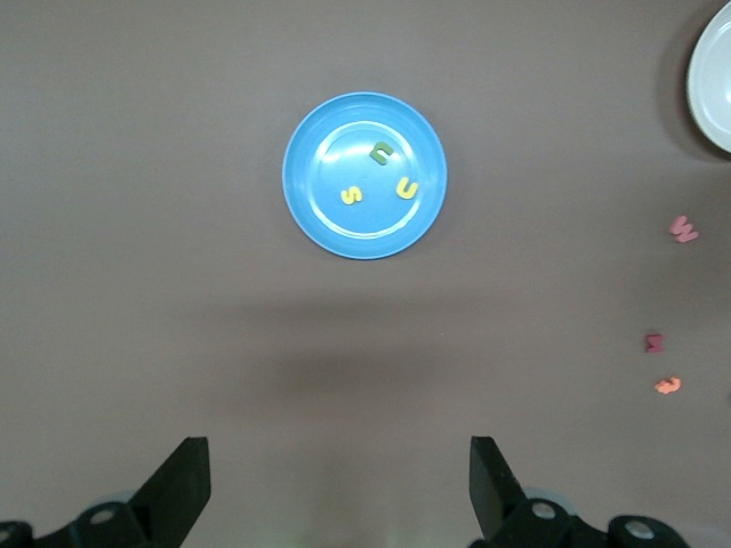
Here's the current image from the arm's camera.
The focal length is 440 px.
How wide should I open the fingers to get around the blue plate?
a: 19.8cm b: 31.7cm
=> a
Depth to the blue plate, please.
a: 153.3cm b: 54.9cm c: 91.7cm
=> b
